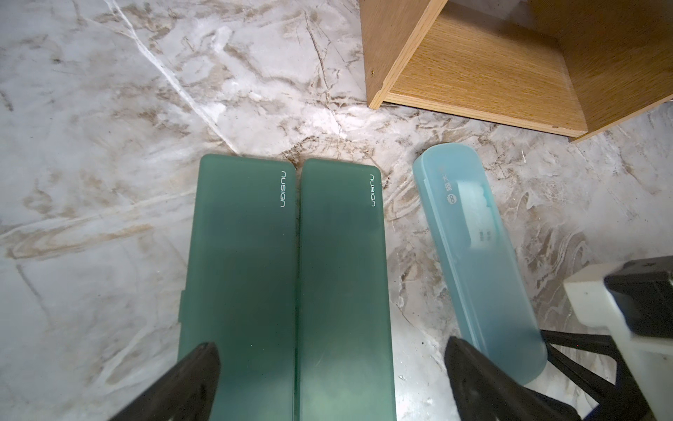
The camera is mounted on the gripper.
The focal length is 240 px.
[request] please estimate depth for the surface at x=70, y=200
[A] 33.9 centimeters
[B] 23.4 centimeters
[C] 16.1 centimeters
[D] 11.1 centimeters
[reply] [C] 16.1 centimeters
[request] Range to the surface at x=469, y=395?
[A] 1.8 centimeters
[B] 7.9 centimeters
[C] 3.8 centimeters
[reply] [B] 7.9 centimeters
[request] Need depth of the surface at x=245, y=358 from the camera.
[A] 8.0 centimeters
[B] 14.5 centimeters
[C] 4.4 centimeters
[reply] [B] 14.5 centimeters
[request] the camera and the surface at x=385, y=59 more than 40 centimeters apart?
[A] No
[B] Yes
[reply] [A] No
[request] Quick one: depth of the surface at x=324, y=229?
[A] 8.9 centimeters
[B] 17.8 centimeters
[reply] [B] 17.8 centimeters
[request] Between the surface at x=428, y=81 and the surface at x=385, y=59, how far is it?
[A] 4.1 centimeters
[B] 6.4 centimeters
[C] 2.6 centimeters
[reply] [B] 6.4 centimeters
